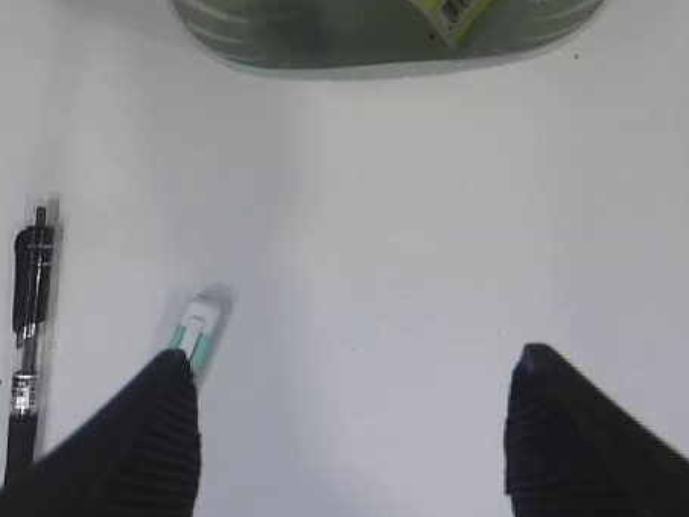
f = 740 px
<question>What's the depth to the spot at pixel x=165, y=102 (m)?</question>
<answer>It's 0.331 meters away.</answer>
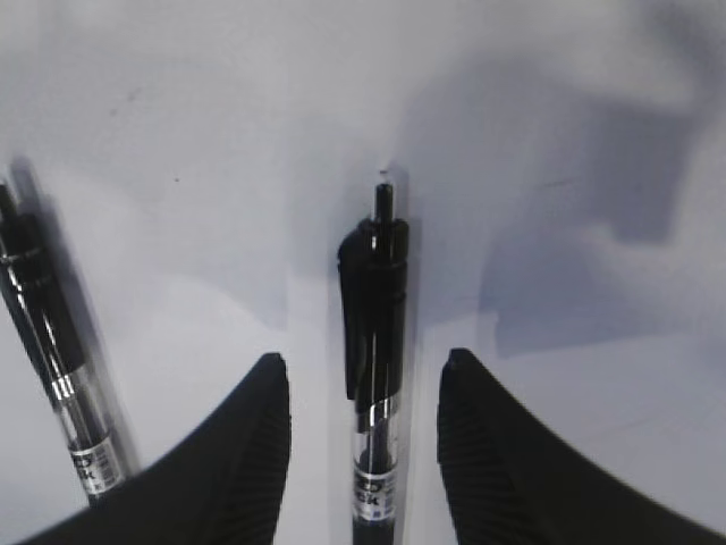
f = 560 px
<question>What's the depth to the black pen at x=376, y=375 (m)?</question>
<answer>It's 0.132 meters away.</answer>
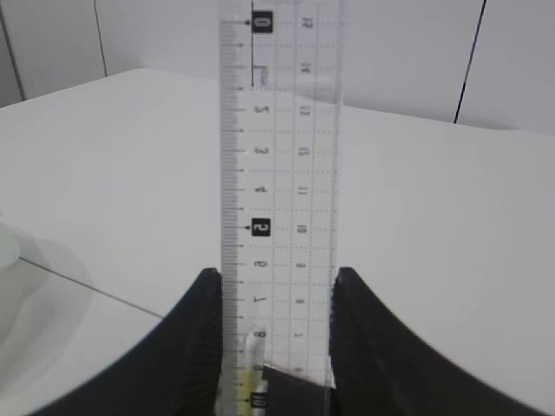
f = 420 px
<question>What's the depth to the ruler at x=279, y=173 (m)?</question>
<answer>It's 0.109 meters away.</answer>
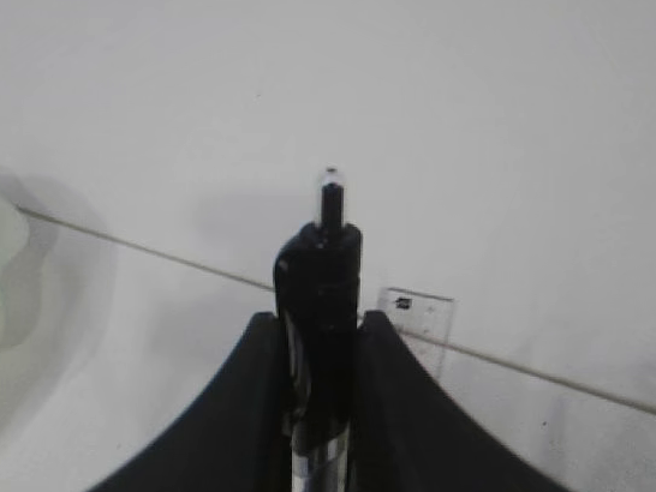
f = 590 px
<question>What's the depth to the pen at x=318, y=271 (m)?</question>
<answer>It's 0.102 meters away.</answer>
